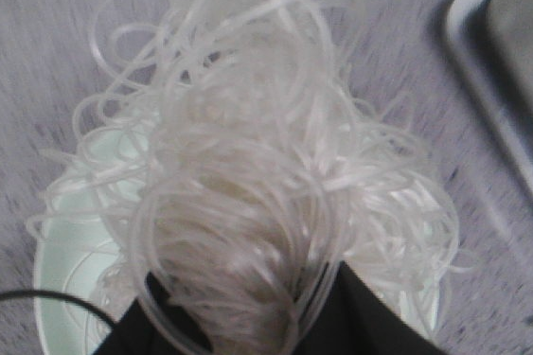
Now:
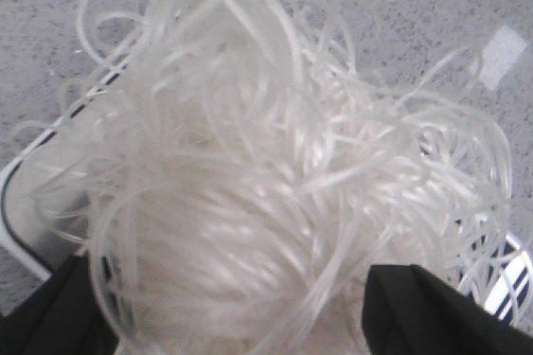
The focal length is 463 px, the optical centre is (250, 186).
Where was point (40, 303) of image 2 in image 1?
on the gripper
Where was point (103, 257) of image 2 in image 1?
on the gripper
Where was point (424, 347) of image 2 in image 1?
on the gripper
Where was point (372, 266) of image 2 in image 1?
on the gripper
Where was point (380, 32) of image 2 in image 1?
out of view
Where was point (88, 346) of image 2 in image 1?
on the gripper
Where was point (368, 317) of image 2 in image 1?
on the gripper
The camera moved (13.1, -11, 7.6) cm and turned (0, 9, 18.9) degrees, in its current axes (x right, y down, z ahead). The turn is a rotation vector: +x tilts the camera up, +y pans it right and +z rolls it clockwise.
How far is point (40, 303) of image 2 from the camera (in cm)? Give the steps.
Same point in image 1: it moves with the camera, so can't triangulate
Depth ≈ 8.7 cm
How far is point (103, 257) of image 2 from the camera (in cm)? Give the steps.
Same point in image 1: it moves with the camera, so can't triangulate
Depth ≈ 10.6 cm
